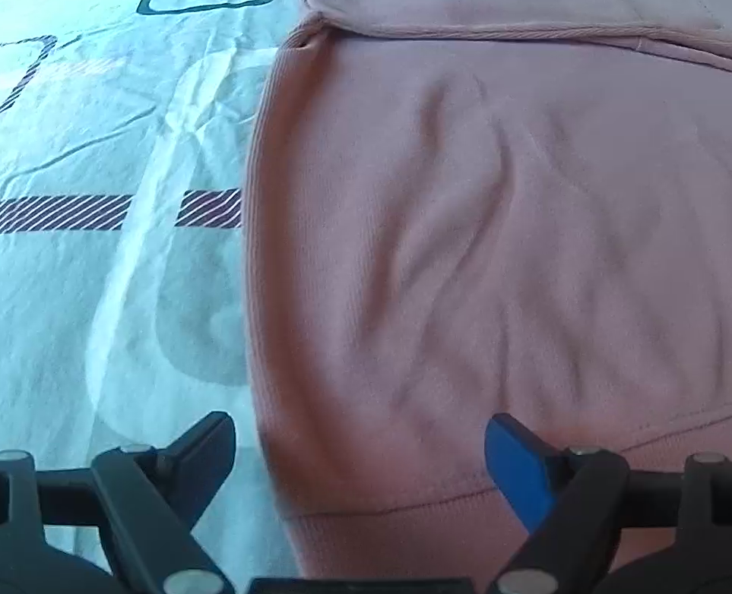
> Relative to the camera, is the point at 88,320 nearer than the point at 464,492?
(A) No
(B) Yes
(A) No
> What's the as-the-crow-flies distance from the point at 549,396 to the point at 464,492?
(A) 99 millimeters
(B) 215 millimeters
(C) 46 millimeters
(C) 46 millimeters
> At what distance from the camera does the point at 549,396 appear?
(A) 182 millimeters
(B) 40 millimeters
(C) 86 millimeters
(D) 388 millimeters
(A) 182 millimeters
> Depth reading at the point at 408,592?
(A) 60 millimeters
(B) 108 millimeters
(A) 60 millimeters
